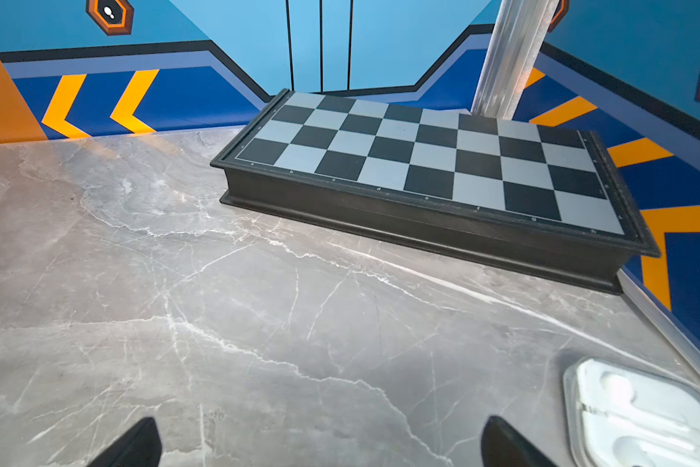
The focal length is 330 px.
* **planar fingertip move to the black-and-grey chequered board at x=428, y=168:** right: 3.4 in; up: 1.0 in
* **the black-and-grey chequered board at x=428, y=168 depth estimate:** 10.5 in
